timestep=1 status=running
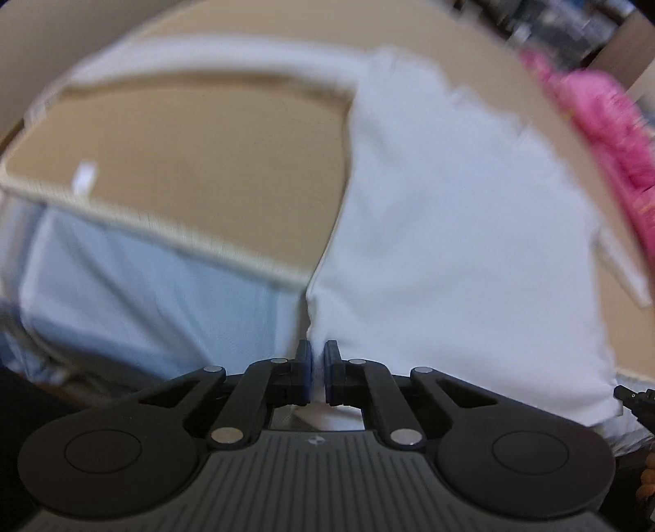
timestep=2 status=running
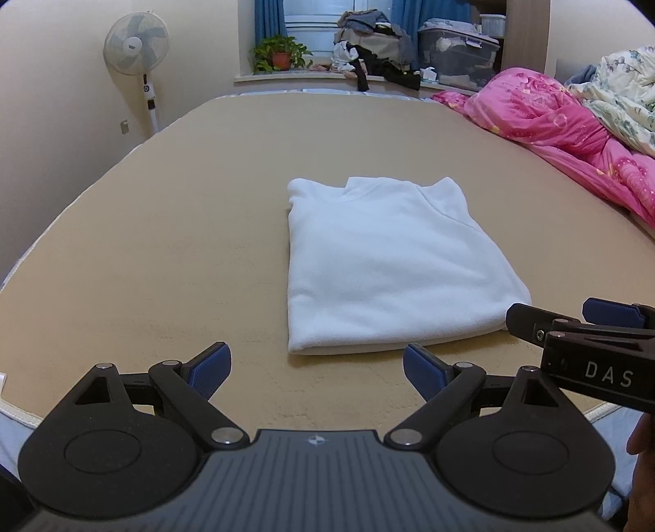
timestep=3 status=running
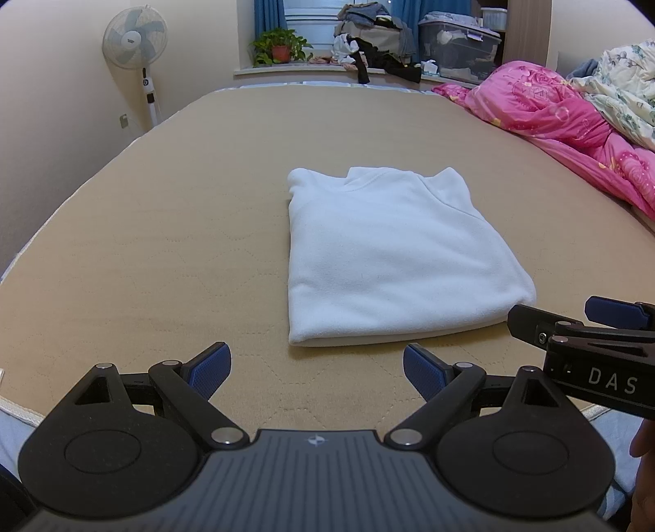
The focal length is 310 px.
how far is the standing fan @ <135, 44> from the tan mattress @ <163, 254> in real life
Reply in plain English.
The real-world distance between the tan mattress @ <163, 254> and the standing fan @ <135, 44> is approximately 67.7 inches.
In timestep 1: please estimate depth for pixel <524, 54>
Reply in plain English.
Pixel <524, 54> has a depth from the camera of 40.3 inches.
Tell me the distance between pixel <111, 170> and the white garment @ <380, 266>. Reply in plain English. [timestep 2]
Straight-line distance, pixel <111, 170> to the white garment @ <380, 266>: 27.5 inches.
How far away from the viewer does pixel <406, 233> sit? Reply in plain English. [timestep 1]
The camera sees pixel <406, 233> at a depth of 9.5 inches.
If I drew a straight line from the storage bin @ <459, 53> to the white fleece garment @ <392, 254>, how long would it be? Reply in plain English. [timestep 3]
The Euclidean distance from the storage bin @ <459, 53> to the white fleece garment @ <392, 254> measures 81.9 inches.
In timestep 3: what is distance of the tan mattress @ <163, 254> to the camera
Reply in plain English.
Measured from the camera, the tan mattress @ <163, 254> is 12.9 inches away.
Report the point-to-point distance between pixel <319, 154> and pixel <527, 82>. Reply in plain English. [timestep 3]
Straight-line distance, pixel <319, 154> to pixel <527, 82>: 39.9 inches.
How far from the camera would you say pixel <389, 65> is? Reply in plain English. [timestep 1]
Relative to the camera, pixel <389, 65> sits at a depth of 14.3 inches.
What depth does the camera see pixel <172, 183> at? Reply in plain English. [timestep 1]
Pixel <172, 183> sits 8.3 inches from the camera.
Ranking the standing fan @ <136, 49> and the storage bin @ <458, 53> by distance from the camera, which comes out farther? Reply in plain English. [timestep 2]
Of the pair the standing fan @ <136, 49> and the storage bin @ <458, 53>, the one farther out is the storage bin.
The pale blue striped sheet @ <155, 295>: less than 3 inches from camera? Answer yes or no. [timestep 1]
No
